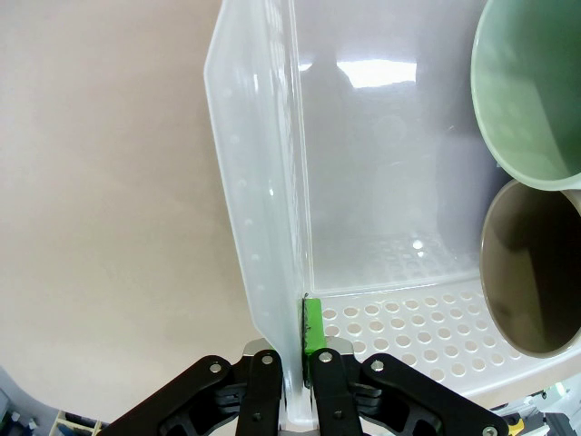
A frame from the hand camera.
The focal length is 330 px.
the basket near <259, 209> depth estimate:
7.9 centimetres
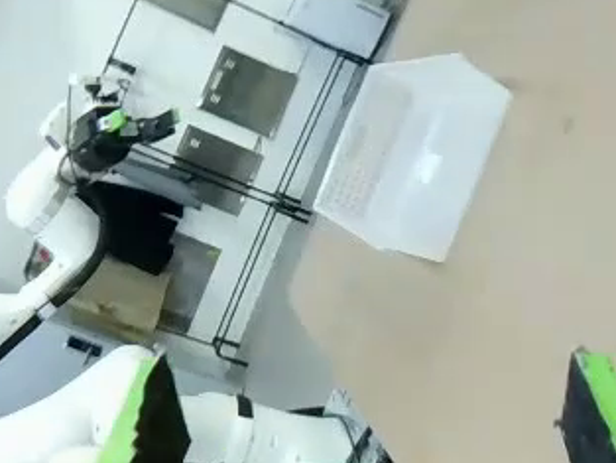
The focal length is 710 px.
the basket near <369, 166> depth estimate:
95.3 centimetres
